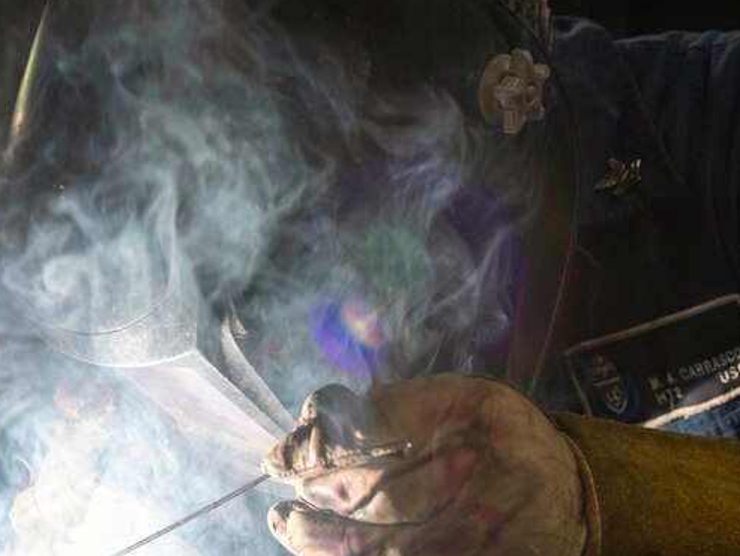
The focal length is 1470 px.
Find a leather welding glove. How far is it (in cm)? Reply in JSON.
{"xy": [536, 513], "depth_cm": 61.7}
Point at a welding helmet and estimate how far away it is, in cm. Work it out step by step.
Pixel: (276, 163)
Edge pixels: (32, 56), (560, 286)
Span in the image = √((560 − 32)² + (286 − 56)²) = 576 px
True span ≈ 28.2 cm
Distance = focal length × true span ÷ span in the image = 1470 × 28.2 ÷ 576 = 72.0 cm
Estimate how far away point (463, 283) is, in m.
0.766
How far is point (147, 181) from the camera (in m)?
0.694
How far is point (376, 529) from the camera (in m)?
0.634
